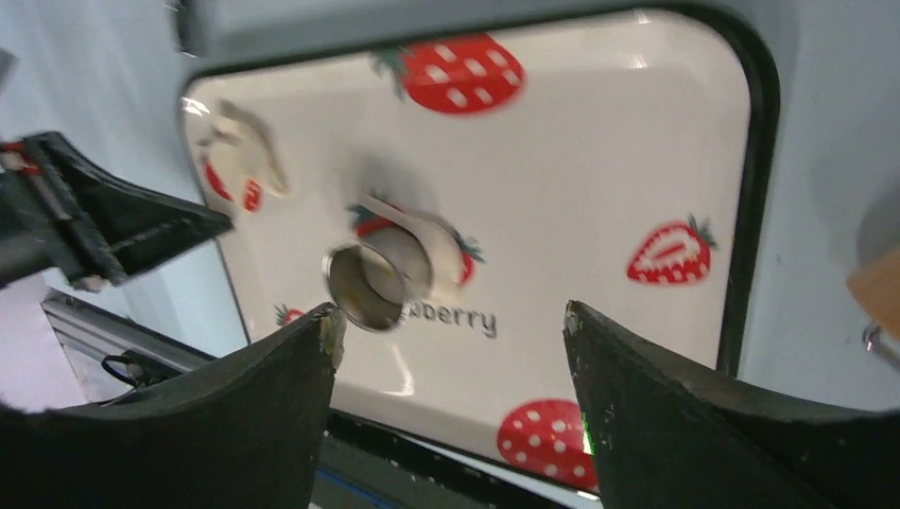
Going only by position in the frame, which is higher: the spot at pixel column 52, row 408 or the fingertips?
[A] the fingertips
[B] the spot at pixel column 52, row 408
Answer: A
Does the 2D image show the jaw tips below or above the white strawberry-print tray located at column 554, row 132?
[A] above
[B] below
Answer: B
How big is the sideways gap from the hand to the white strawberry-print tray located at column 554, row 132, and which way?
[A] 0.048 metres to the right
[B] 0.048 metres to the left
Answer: A
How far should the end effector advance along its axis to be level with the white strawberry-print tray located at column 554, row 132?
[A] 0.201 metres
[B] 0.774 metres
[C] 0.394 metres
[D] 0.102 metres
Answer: D
